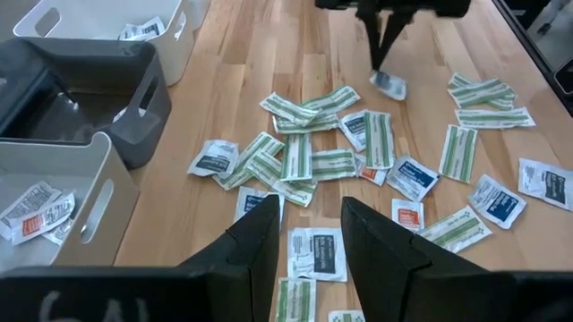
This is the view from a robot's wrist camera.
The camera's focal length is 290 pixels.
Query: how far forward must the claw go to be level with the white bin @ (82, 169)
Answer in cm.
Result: about 20.2 centimeters
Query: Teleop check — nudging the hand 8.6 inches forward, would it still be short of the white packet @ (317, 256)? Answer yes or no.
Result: no
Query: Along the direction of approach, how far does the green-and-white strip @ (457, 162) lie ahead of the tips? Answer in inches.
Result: about 8.8 inches
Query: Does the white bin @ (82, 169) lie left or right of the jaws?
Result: left
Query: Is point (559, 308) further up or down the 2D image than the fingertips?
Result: down
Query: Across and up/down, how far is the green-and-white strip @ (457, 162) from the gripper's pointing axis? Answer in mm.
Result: right by 188 millimeters, down by 59 millimeters
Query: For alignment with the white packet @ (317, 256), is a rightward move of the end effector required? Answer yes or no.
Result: yes
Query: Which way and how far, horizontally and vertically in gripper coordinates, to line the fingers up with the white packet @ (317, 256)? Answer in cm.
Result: right by 1.7 centimeters, down by 12.3 centimeters
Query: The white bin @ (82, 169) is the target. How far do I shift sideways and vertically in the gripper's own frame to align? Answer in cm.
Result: left by 24.1 centimeters, down by 6.0 centimeters
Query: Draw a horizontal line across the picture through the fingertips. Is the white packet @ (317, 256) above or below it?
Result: below
